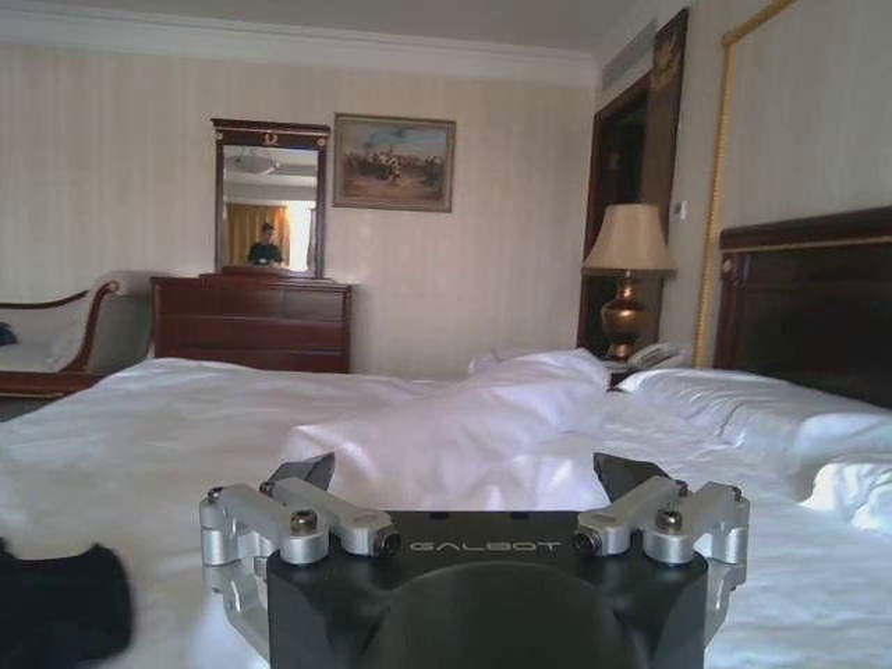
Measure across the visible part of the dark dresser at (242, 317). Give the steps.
Physical size ≈ 112.6 cm
Edge pixels: (155, 312), (349, 325)
Size in the image = √((349 − 155)² + (325 − 312)²) = 194 px
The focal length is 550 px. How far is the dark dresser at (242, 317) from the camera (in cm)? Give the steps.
Distance from the camera = focal length × physical size ÷ size in the image = 550 × 112.6 ÷ 194 = 319.2 cm
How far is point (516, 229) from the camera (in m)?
3.790
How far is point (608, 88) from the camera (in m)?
3.493
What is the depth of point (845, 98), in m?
1.625
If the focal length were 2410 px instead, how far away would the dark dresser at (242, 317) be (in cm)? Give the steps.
Distance from the camera = focal length × physical size ÷ size in the image = 2410 × 112.6 ÷ 194 = 1398.8 cm
